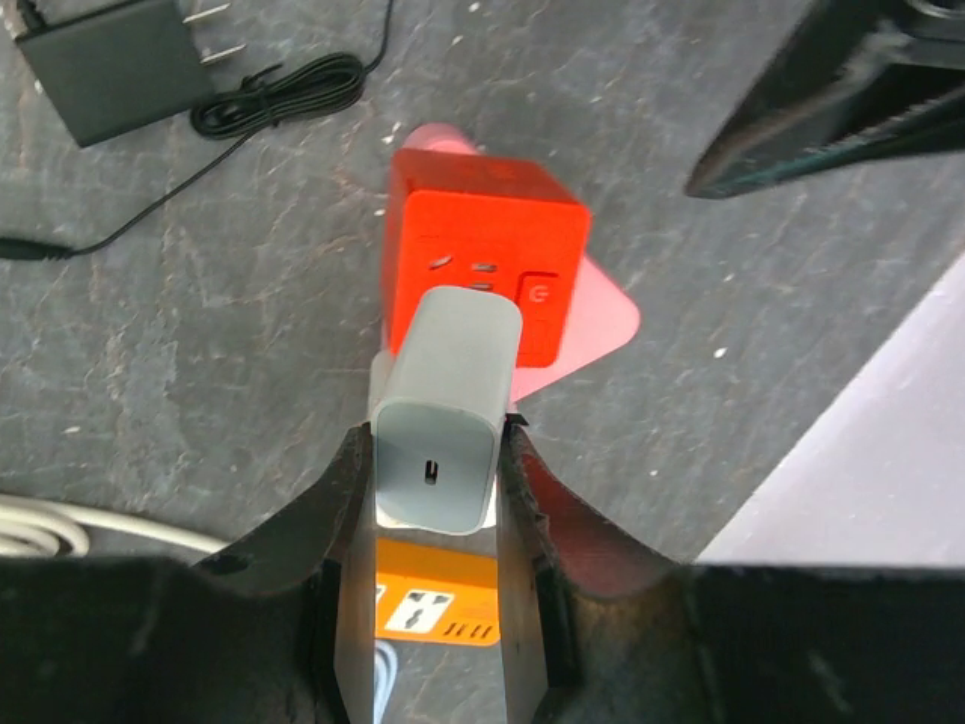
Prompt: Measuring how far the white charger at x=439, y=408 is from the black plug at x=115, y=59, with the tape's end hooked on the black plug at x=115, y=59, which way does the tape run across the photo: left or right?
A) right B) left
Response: A) right

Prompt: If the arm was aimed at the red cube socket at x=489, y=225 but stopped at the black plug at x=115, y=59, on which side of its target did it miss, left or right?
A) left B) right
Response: A) left

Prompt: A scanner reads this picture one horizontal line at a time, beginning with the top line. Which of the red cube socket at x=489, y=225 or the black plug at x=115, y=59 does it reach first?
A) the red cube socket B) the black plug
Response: B) the black plug

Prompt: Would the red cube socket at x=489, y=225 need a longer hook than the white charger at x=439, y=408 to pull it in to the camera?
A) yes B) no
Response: A) yes

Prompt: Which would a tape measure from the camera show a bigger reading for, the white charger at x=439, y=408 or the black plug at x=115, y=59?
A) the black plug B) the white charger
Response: A) the black plug

